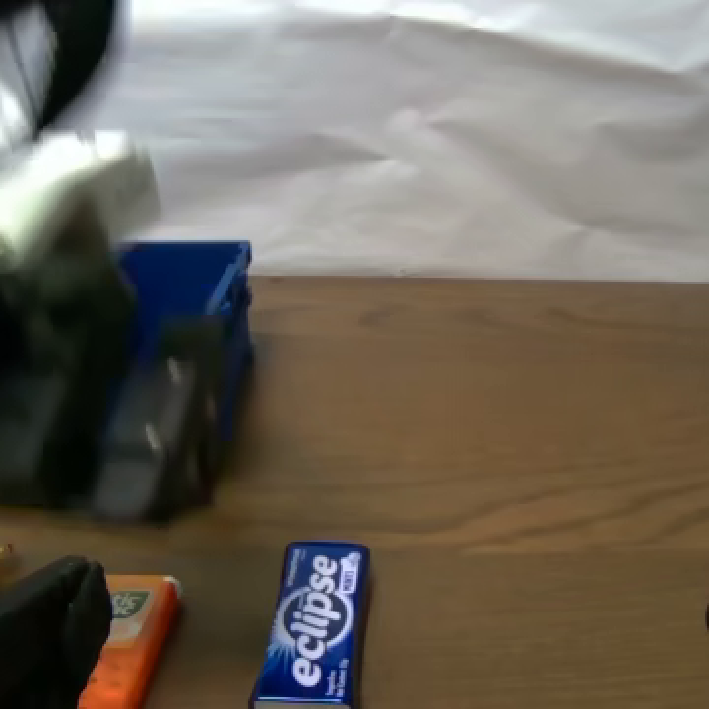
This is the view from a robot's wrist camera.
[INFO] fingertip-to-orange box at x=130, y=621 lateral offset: 0.12 metres left
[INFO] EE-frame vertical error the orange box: 0.15 metres down
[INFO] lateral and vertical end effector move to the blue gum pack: 0.04 metres left; 0.14 metres down
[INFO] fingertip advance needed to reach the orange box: 0.11 metres
